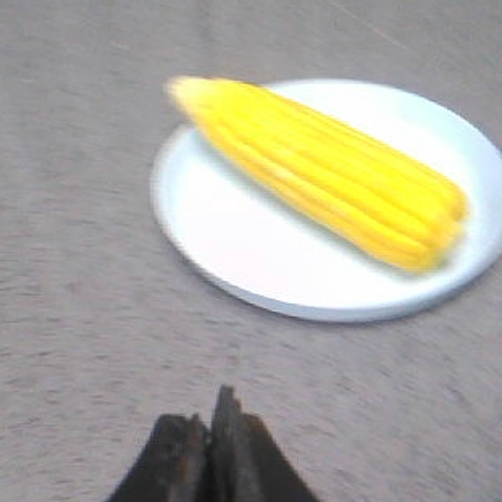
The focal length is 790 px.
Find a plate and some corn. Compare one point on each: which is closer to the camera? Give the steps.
Plate: pixel (246, 239), depth: about 41.0 cm
Corn: pixel (399, 210), depth: about 36.7 cm
Comparison: 36.7 < 41.0
Answer: corn
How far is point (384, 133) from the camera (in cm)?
46.6
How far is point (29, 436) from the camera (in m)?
0.340
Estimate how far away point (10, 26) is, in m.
0.594
